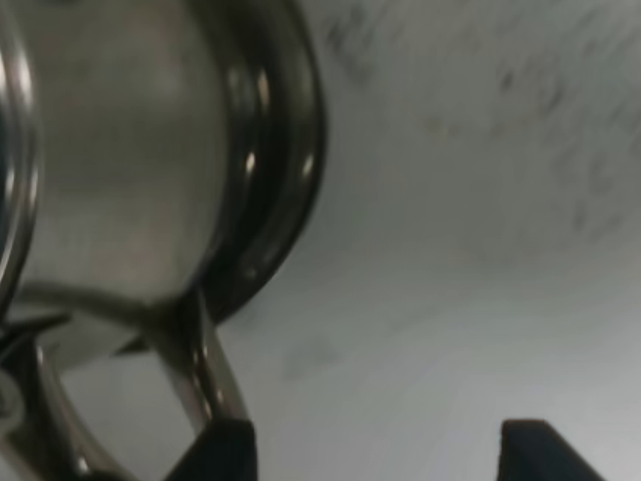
Operator: For this image, determine the depth of the point at (280,335). Measure in centimetres.
Robot: 18.3
Operator: What's the camera's distance to the point at (416,133) (centimetres)?
Robot: 17.0
Operator: Find the depth of the point at (411,368). Measure in centimetres.
Robot: 17.8
Operator: From where this photo was taken, how far away is the point at (254,167) (centimetres)?
Robot: 16.8
